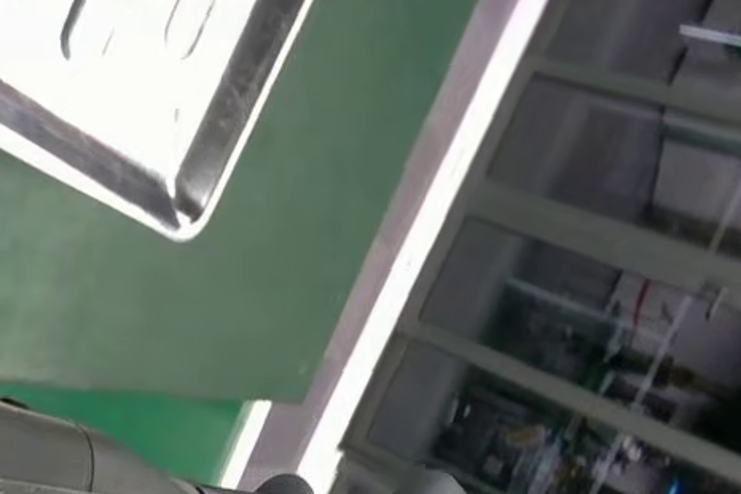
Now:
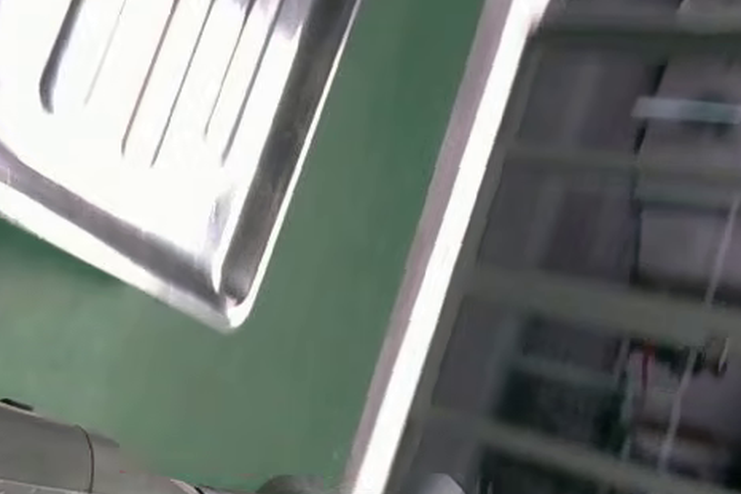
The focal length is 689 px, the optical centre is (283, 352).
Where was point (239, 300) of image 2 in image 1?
[195, 215]
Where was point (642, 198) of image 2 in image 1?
[668, 131]
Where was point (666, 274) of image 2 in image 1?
[680, 209]
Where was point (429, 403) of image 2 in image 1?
[418, 319]
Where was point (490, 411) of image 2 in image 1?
[476, 336]
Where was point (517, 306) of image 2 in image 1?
[518, 231]
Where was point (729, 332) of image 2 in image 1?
[726, 281]
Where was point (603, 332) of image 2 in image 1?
[602, 266]
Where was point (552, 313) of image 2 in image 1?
[554, 241]
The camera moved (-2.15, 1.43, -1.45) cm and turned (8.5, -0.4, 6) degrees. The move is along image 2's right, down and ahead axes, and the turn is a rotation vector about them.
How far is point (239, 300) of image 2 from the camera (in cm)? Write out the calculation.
Match in image 1: (195, 215)
Lens distortion: small
With the camera's turn undone = (195, 215) rotated by (-8.5, 0.4, -6) degrees = (193, 328)
Shift in x = 193 - 239 = -46 px
Pixels from centre = 193 - 283 = -90 px
Depth = (focal length * move right - pixels from centre * move ahead) / shift = (689 * (-2.15) - (-90) * (-1.45)) / (-46) = (-1481.35 - 130.5) / (-46) = -1611.85 / (-46) = 35.0 cm
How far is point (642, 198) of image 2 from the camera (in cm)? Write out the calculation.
Match in image 1: (668, 131)
Lens distortion: small
With the camera's turn undone = (668, 131) rotated by (-8.5, 0.4, -6) degrees = (640, 201)
Shift in y = 201 - 198 = 3 px, too small to triangulate
Depth: about 259.7 cm
